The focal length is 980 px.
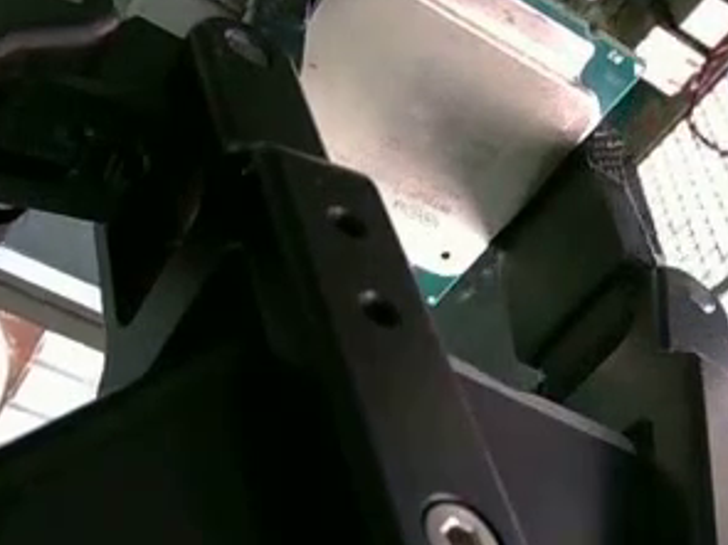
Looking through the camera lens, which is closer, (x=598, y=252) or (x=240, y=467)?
(x=240, y=467)

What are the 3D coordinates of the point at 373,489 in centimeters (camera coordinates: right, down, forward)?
(0.1, 1.5, 6.8)

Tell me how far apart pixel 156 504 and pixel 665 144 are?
295 millimetres

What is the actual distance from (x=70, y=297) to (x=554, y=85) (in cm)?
13.9

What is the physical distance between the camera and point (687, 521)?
89 mm

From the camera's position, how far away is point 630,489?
9.6 cm

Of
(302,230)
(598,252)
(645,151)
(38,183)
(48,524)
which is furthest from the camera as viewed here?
(645,151)

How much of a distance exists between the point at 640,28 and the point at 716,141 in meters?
0.05

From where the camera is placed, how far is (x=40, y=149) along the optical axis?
108 millimetres

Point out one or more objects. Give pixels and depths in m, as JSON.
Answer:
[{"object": "cpu", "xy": [440, 97], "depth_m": 0.147}]

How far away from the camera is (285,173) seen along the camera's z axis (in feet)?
0.30

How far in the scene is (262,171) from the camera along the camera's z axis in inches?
3.67

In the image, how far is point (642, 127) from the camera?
34.9cm

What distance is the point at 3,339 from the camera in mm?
476

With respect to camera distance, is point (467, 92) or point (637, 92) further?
point (637, 92)

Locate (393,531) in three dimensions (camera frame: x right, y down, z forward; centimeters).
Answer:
(0.2, 1.7, 6.6)

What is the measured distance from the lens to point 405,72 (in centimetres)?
14.5
